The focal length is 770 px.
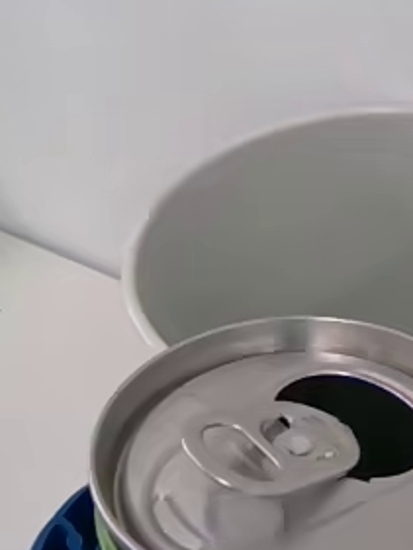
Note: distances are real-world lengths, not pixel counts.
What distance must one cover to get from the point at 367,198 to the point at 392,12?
3.95 inches

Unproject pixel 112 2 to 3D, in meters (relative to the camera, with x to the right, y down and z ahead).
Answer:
(-0.061, -0.178, 0.503)

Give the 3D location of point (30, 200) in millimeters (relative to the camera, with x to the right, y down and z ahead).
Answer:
(-162, -70, 735)

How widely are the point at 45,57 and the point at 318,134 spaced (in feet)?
0.900

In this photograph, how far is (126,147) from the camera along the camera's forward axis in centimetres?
58.8

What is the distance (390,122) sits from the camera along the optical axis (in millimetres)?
392

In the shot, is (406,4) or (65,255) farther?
(65,255)

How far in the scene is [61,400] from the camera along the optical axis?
1.977ft

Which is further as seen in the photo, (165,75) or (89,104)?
(89,104)

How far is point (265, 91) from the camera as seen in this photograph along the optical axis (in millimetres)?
461

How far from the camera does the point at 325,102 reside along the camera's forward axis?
0.435m

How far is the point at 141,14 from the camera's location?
1.616ft

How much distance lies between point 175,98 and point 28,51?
0.491ft

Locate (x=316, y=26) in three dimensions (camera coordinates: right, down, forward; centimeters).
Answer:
(5.9, -13.5, 40.8)

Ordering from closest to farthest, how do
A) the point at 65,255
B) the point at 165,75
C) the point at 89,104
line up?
the point at 165,75, the point at 89,104, the point at 65,255

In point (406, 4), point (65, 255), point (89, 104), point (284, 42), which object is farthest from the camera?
point (65, 255)

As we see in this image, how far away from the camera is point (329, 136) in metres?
0.402

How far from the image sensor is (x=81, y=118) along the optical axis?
0.604 m

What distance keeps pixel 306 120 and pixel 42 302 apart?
1.228 feet

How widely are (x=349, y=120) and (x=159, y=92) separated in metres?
0.173

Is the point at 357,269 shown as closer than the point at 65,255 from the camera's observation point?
Yes

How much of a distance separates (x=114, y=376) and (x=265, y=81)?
269mm

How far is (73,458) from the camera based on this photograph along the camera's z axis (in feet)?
1.823
